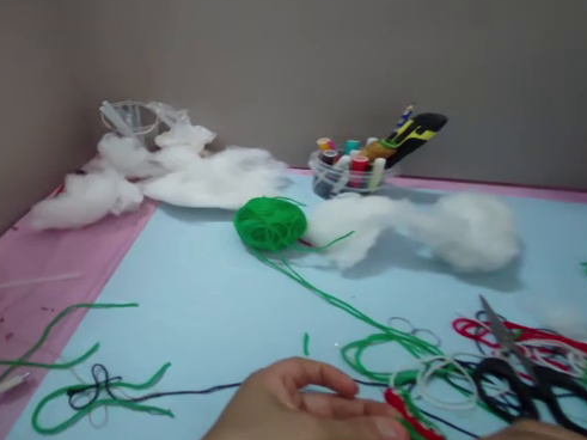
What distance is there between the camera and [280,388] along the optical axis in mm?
258

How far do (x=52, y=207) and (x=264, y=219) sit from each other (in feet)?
0.774

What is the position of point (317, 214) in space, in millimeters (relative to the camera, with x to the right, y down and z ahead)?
(23, -8, 458)

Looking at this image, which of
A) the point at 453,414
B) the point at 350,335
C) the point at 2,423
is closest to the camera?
the point at 2,423

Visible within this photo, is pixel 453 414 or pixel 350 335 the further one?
pixel 350 335

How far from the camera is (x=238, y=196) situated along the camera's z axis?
492 millimetres

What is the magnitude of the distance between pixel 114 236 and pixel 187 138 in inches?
8.37

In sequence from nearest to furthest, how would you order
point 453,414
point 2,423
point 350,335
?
point 2,423 < point 453,414 < point 350,335

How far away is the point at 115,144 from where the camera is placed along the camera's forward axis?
434mm

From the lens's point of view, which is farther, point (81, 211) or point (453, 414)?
point (81, 211)

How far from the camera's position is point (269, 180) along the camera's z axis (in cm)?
55.1

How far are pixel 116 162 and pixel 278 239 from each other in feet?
0.788

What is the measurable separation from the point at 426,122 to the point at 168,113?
29.9 centimetres

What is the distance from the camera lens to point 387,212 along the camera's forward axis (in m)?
0.442

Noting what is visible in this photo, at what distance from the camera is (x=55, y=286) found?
0.347 metres

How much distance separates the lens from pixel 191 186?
0.475 m

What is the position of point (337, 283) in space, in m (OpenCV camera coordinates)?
(0.036, 0.080, 0.430)

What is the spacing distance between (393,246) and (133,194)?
29.9cm

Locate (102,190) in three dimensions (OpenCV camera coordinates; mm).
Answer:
(-214, -41, 406)

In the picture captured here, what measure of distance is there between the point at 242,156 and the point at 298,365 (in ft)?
1.136

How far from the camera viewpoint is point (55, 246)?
393mm

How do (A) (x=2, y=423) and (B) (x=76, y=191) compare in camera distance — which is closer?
(A) (x=2, y=423)

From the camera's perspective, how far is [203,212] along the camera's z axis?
0.494 metres
